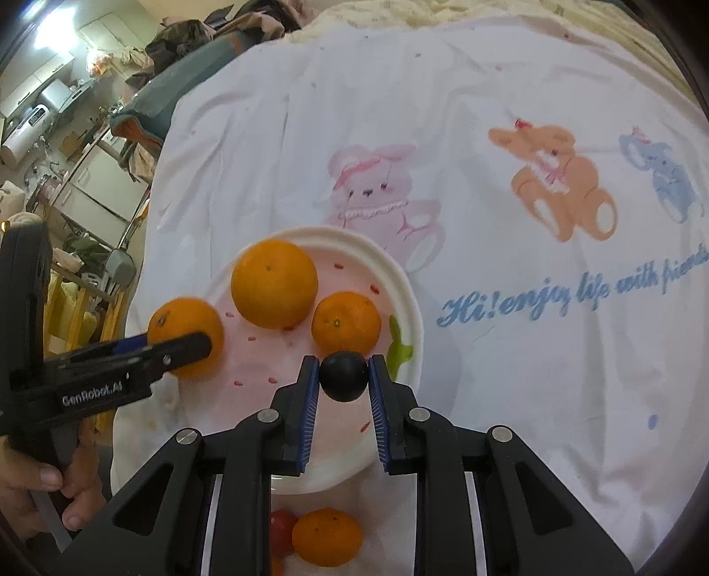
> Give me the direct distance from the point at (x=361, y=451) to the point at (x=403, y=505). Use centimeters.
4.6cm
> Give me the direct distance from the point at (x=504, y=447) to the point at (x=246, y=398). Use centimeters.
18.9cm
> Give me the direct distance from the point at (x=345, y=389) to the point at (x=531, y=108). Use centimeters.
31.3cm
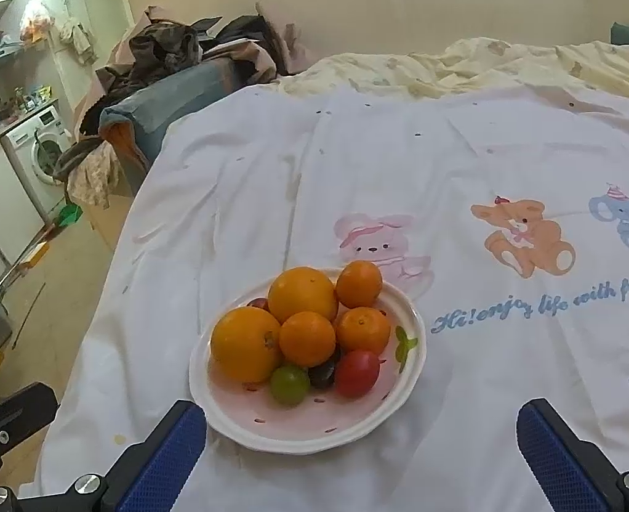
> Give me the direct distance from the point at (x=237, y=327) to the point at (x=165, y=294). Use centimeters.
15.5cm
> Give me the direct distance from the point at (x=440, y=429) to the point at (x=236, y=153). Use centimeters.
58.1cm
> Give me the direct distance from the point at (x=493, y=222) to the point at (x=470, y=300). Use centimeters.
12.3cm
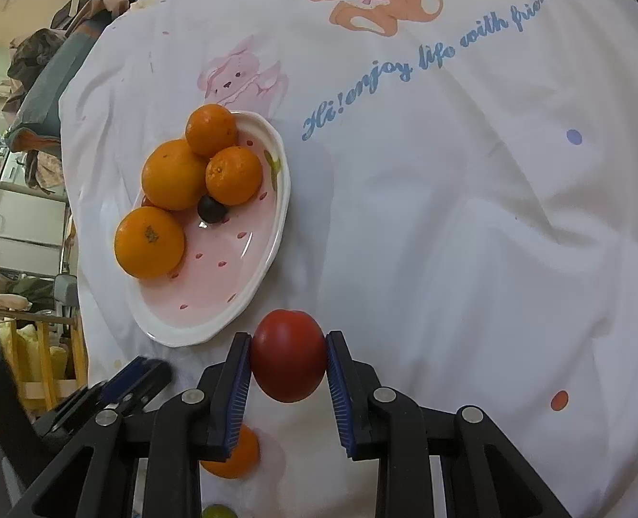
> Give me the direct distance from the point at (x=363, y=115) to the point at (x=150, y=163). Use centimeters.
17.3cm
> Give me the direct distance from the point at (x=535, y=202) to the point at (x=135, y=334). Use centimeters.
33.1cm
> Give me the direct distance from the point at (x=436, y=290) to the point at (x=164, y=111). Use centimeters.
33.1cm
